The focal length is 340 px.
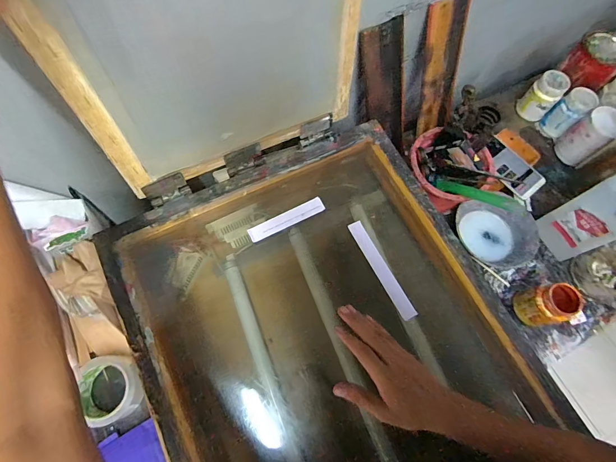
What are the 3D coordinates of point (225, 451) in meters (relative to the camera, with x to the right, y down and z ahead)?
(-0.127, 0.341, 0.531)

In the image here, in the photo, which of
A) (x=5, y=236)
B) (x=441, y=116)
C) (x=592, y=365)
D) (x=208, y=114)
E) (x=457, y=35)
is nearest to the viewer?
(x=5, y=236)

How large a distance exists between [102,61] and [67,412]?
1.028 ft

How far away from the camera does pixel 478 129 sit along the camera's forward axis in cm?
69.1

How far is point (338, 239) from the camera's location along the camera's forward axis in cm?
65.6

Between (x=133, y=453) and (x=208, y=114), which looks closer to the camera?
(x=208, y=114)

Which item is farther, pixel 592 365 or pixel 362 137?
pixel 592 365

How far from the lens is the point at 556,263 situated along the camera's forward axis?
2.311ft

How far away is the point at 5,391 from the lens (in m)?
0.180

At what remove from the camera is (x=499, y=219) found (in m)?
0.709

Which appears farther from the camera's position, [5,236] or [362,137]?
[362,137]

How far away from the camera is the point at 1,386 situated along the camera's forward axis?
180mm

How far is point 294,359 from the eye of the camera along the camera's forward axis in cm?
60.4

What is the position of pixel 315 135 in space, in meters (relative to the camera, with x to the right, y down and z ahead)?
(0.012, -0.162, 0.582)

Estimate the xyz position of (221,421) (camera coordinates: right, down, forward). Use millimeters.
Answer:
(-136, 301, 541)

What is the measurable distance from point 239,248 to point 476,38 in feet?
3.056

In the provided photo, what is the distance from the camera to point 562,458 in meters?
0.377

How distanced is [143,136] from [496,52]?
102.5cm

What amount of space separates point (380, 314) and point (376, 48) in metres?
0.461

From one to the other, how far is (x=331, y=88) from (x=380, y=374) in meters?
0.406

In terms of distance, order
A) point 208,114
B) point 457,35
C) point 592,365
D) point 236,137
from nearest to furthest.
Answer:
point 208,114
point 236,137
point 457,35
point 592,365

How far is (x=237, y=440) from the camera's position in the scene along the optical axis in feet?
1.753

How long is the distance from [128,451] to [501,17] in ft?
4.292
